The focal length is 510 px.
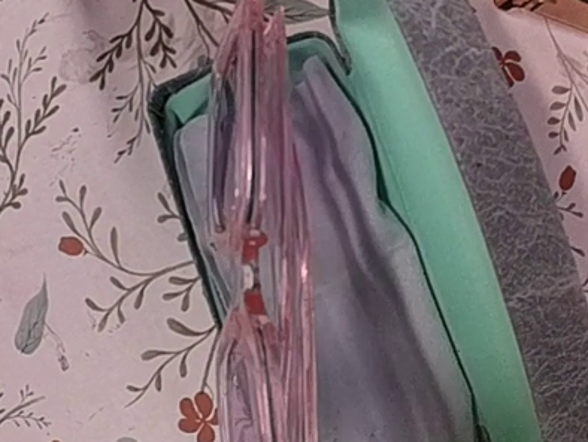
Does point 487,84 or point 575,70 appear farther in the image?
point 575,70

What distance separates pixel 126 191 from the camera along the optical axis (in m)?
0.18

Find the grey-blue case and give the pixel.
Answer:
(475, 185)

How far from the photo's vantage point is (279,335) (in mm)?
100

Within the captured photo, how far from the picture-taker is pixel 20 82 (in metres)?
0.18

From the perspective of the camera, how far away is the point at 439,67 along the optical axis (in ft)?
0.29

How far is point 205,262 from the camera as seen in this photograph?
167 millimetres

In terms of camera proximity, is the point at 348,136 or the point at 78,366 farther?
the point at 78,366

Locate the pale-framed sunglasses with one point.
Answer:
[300, 260]

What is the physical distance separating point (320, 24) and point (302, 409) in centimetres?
13.9

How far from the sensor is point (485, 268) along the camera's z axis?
89mm

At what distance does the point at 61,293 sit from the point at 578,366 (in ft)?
0.55

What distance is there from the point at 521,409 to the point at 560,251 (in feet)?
0.11

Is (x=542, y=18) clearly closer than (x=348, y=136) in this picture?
No

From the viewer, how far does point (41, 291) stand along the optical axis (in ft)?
0.57

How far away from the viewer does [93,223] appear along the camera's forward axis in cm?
17.6

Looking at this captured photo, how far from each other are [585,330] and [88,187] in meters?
0.16

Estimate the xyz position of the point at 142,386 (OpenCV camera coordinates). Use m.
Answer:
(-0.053, 0.059, 0.169)

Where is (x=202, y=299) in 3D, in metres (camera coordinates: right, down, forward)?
(-0.031, 0.027, 0.171)
